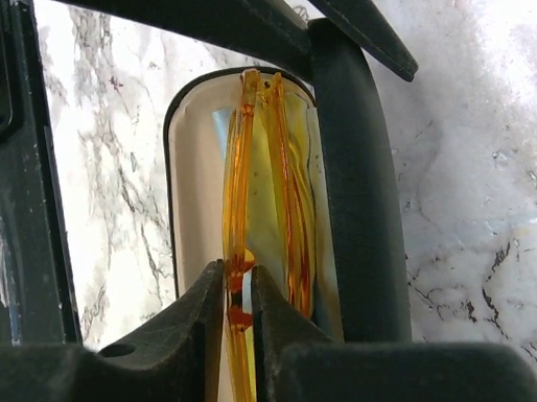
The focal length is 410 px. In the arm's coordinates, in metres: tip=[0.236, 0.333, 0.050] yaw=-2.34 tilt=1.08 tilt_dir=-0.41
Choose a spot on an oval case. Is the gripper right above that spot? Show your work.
Oval case: at (362, 176)
Going straight down, the gripper lands at: (238, 274)
Gap right in the picture ≈ 0.059 m
Gap up in the picture ≈ 0.022 m
Picture right, in the arm's axes = (cos(yaw), sin(yaw)) = (cos(-2.34), sin(-2.34)) = (-0.696, -0.718)
Picture up, in the arm's axes = (-sin(yaw), cos(yaw)) = (0.718, -0.696)
Move = gap right × picture right + gap up × picture up = 0.059 × (-0.696, -0.718) + 0.022 × (0.718, -0.696) = (-0.025, -0.058) m
Goal = tip + move = (0.236, 0.333) + (-0.025, -0.058) = (0.211, 0.275) m
Length of the move = √((-0.025)² + (-0.058)²) = 0.063 m
Lined up (within 0.02 m)? 0.063 ≥ 0.02, so no
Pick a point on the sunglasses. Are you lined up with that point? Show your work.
Sunglasses: at (278, 197)
Going straight down, the gripper lands at: (238, 274)
Gap right in the picture ≈ 0.017 m
Gap up in the picture ≈ 0.027 m
Picture right, in the arm's axes = (cos(yaw), sin(yaw)) = (cos(-2.34), sin(-2.34)) = (-0.696, -0.718)
Picture up, in the arm's axes = (-sin(yaw), cos(yaw)) = (0.718, -0.696)
Move = gap right × picture right + gap up × picture up = 0.017 × (-0.696, -0.718) + 0.027 × (0.718, -0.696) = (0.008, -0.031) m
Goal = tip + move = (0.236, 0.333) + (0.008, -0.031) = (0.244, 0.302) m
Length of the move = √(0.008² + (-0.031)²) = 0.032 m
Lined up (within 0.02 m)? 0.032 ≥ 0.02, so no
